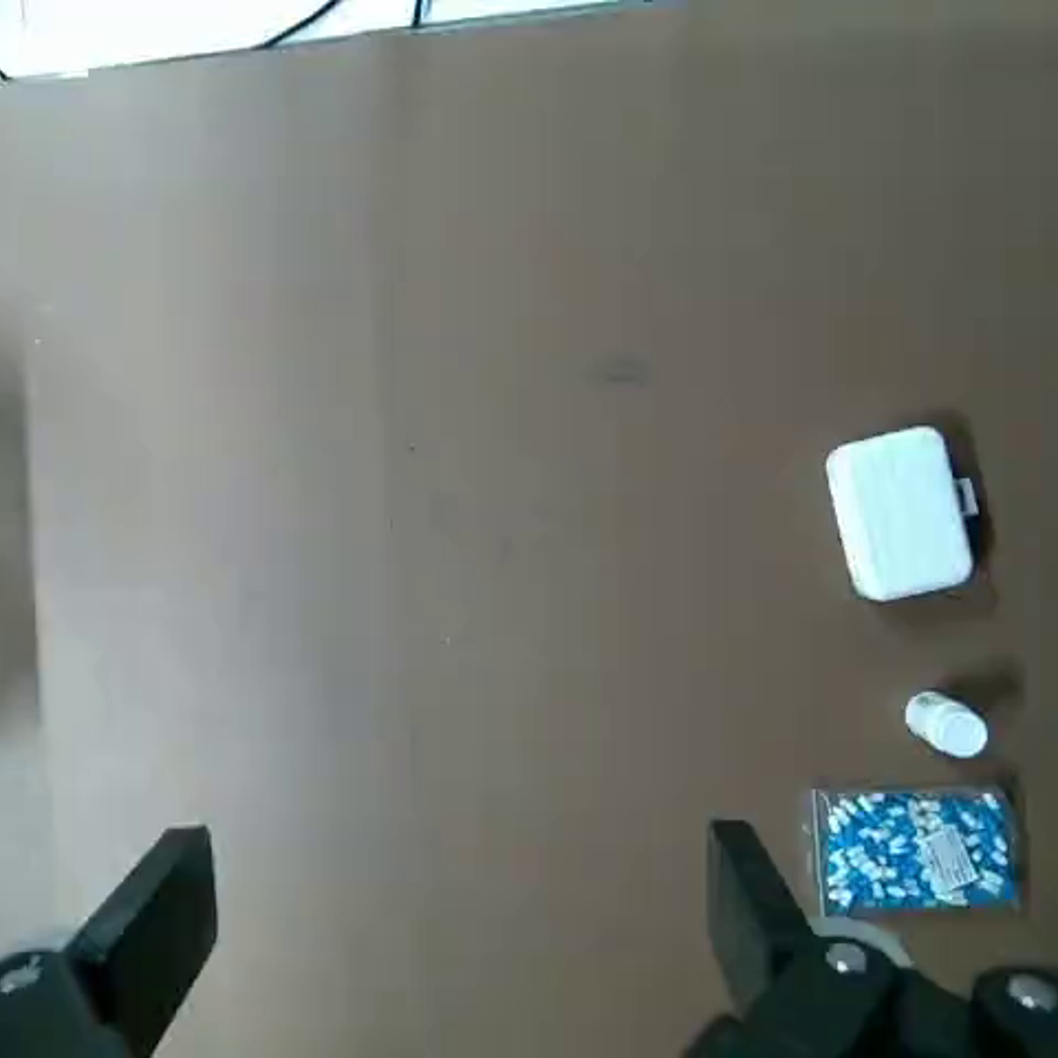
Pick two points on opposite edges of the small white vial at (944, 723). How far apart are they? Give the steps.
Real size ~ 5.6 cm
Edge pixels: (911, 701), (983, 749)
Size in pixels = sqrt((983 - 911)**2 + (749 - 701)**2) = 87 px
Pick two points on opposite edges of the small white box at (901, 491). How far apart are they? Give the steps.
Real size ~ 10.6 cm
Edge pixels: (888, 435), (924, 592)
Size in pixels = sqrt((924 - 888)**2 + (592 - 435)**2) = 161 px
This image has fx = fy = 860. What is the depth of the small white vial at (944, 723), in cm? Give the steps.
Distance from the camera = focal length * real size / size in pixels = 860 * 5.6 / 87 = 55.4 cm
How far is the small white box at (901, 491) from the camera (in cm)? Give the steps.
Distance from the camera = focal length * real size / size in pixels = 860 * 10.6 / 161 = 56.6 cm
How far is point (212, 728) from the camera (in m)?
0.636
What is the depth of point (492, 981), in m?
0.621
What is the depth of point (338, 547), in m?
0.626
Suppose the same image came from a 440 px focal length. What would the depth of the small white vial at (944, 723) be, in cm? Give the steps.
Distance from the camera = focal length * real size / size in pixels = 440 * 5.6 / 87 = 28.3 cm
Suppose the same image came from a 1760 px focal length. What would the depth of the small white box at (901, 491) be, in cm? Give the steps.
Distance from the camera = focal length * real size / size in pixels = 1760 * 10.6 / 161 = 115.9 cm
